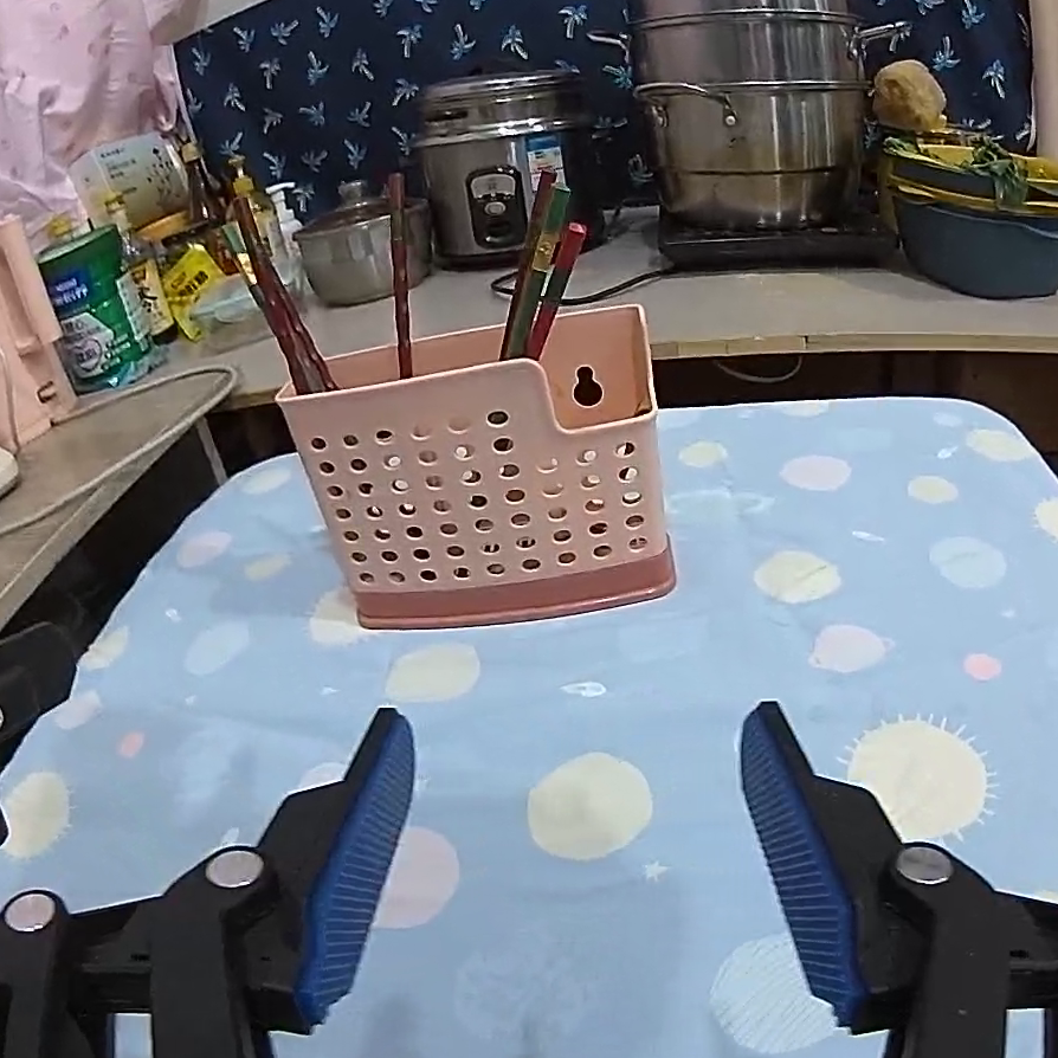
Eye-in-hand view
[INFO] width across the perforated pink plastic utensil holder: 0.177 meters
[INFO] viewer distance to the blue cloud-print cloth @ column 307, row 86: 1.016 meters
